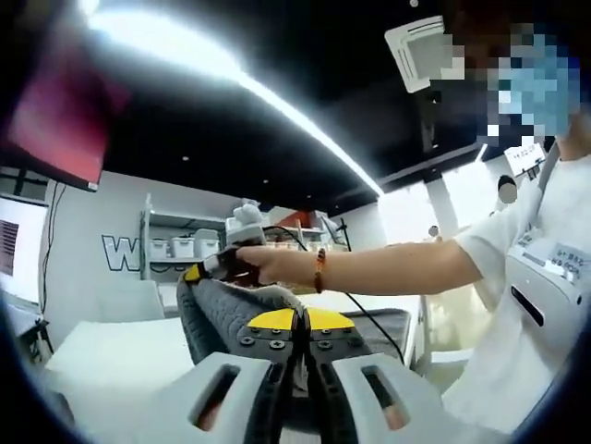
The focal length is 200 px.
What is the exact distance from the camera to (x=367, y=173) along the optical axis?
4.128 meters

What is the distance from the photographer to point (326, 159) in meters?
3.494

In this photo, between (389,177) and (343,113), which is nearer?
(343,113)

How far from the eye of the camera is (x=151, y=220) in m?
1.950

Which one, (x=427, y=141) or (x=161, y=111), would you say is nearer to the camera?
(x=161, y=111)

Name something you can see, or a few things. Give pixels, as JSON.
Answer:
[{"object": "grey towel", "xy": [225, 310]}]

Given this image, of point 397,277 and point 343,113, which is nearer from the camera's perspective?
point 397,277

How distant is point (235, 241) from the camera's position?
34.8 cm

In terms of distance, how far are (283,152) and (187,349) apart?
9.873ft

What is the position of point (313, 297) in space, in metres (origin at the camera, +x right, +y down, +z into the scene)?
(0.096, 0.502, 1.244)

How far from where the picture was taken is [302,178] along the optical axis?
394.4 cm

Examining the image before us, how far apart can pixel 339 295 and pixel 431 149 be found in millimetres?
4151

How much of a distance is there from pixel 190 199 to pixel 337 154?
2.515 metres

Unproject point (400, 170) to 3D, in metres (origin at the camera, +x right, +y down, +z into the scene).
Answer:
(2.521, -1.291, 4.284)

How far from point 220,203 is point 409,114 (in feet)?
11.805

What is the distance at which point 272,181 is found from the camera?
12.464 feet

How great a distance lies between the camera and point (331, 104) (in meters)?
2.155

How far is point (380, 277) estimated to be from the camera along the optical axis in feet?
0.804
